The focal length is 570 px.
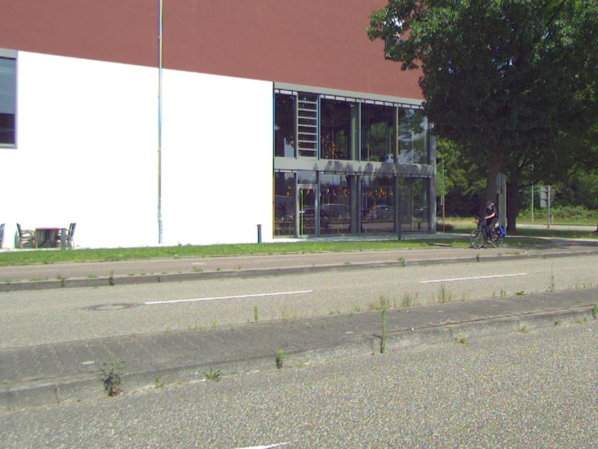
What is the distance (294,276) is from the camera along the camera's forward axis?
42.0ft

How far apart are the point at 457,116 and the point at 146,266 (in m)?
14.9

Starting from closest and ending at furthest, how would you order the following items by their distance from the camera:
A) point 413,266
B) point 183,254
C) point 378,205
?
point 413,266
point 183,254
point 378,205

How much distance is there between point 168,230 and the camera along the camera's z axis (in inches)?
985

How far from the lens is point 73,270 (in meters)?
13.1

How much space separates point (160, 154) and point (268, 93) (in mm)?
5863

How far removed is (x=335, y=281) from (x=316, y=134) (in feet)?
58.0

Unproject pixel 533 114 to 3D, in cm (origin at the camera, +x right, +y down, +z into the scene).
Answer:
(949, -425, 2250)

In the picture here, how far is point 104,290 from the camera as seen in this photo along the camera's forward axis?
1067 cm

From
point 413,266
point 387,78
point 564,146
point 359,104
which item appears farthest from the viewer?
point 564,146

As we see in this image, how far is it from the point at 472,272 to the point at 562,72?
11983mm

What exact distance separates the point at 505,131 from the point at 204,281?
51.4ft

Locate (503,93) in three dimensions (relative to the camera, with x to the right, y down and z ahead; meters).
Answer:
(8.12, -4.97, 22.11)

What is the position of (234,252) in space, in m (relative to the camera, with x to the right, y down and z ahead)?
(-1.86, 0.78, 16.88)

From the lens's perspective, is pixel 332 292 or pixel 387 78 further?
pixel 387 78

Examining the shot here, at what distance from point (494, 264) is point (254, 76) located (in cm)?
1568

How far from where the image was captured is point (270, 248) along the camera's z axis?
706 inches

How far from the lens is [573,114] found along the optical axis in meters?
24.3

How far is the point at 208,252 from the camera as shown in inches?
668

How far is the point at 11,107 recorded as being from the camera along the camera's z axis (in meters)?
22.1

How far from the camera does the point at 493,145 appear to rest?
2475 cm

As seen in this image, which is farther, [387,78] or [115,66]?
[387,78]

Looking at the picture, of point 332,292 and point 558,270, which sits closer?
point 332,292
